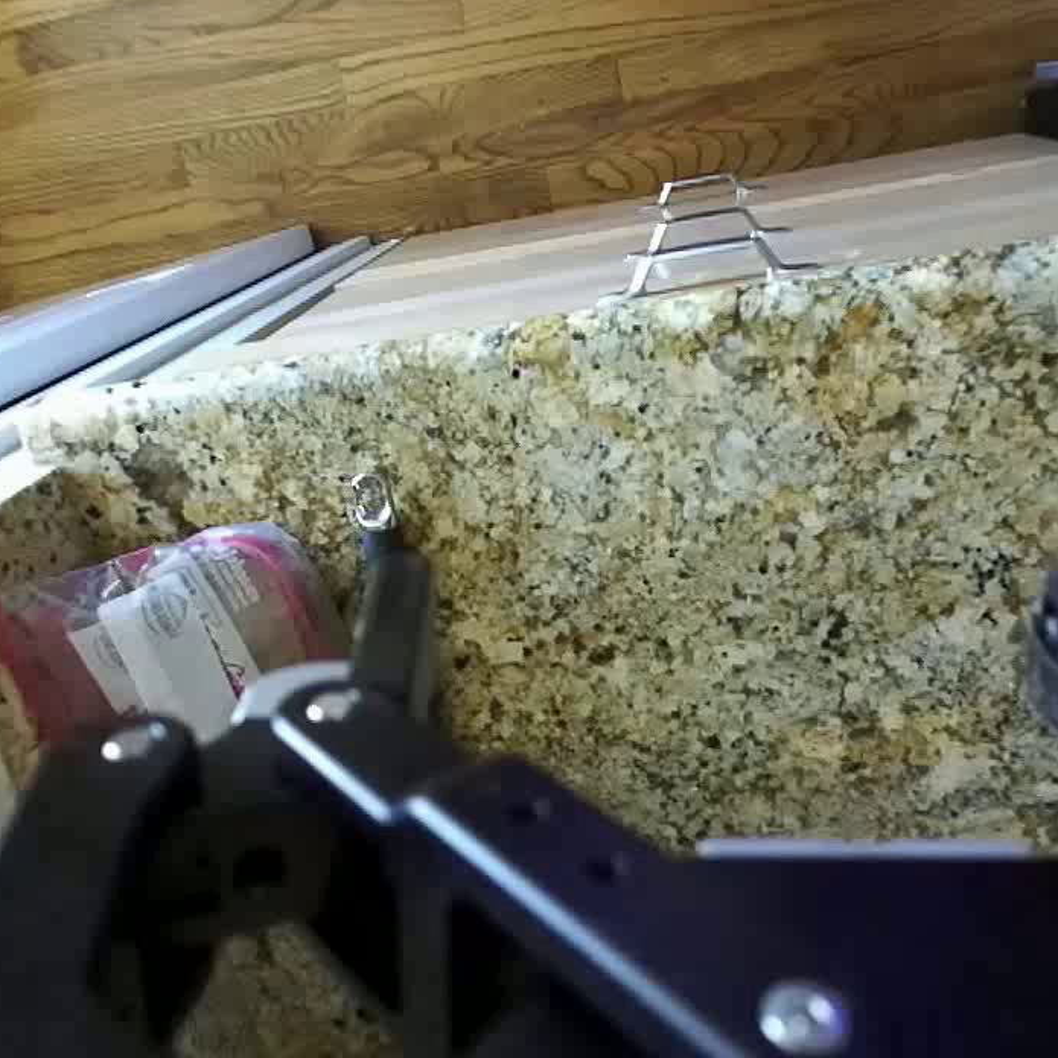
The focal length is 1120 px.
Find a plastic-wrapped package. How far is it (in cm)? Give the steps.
Position in the image: (142, 634)
Opposite edges: (18, 692), (327, 595)
Apparent size = sqrt((327 - 18)^2 + (692 - 595)^2) = 324 px
True size ≈ 17.1 cm
Depth = focal length * true size / apparent size = 1120 * 17.1 / 324 = 59.1 cm
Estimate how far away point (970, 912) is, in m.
0.09
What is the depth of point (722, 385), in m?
0.58
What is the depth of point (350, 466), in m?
0.62
